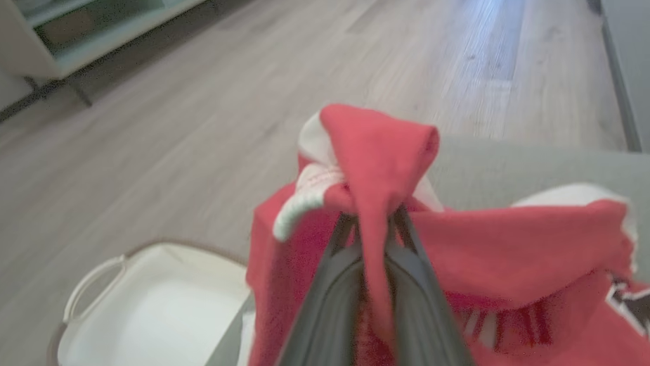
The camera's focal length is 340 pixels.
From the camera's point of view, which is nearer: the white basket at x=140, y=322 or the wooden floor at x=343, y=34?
The white basket

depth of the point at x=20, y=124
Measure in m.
~1.452 metres

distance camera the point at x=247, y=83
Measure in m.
~1.335 metres

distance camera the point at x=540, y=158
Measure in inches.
~11.5 inches

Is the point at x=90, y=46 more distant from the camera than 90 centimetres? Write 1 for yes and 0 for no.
1

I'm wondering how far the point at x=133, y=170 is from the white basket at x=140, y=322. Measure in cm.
~59.4 centimetres

